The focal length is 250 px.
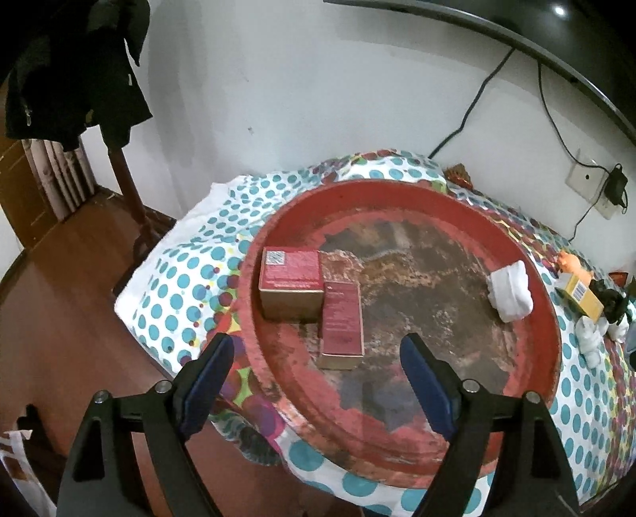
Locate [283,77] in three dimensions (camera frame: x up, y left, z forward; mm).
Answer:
(425, 74, 415)

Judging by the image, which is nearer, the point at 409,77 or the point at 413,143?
the point at 409,77

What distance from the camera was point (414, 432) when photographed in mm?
140

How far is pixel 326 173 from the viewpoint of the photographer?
436mm

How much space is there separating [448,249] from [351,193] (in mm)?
140

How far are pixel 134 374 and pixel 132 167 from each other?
1031mm

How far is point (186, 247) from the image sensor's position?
401 millimetres

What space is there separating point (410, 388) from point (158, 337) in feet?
1.152

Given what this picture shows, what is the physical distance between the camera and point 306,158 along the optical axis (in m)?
0.545

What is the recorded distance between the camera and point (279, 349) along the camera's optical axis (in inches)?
7.10

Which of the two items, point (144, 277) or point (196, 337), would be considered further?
point (144, 277)

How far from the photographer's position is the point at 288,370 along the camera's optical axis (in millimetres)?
170

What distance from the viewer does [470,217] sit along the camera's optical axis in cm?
27.8

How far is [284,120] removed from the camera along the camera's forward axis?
0.496 m

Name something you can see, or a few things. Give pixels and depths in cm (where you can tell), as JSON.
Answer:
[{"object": "slim red box", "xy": [343, 323], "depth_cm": 16.8}, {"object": "red tray", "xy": [551, 326]}, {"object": "white sock roll", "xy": [510, 296], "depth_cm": 18.0}, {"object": "square red box", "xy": [291, 274], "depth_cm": 17.3}]

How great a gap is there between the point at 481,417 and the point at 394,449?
0.115m

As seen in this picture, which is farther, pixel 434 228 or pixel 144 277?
pixel 144 277

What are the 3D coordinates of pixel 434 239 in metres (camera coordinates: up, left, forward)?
(0.038, -0.147, 0.281)
